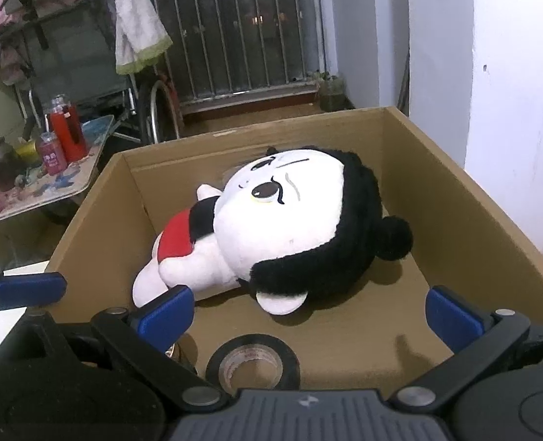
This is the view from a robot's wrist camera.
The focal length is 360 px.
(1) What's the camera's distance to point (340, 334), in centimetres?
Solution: Maybe 27.5 cm.
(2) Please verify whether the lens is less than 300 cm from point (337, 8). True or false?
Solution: true
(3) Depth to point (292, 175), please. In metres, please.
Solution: Approximately 0.256 m.
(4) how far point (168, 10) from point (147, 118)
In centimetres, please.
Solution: I get 109.9 cm.
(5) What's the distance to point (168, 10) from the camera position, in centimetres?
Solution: Its depth is about 187.6 cm.
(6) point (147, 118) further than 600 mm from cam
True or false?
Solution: true
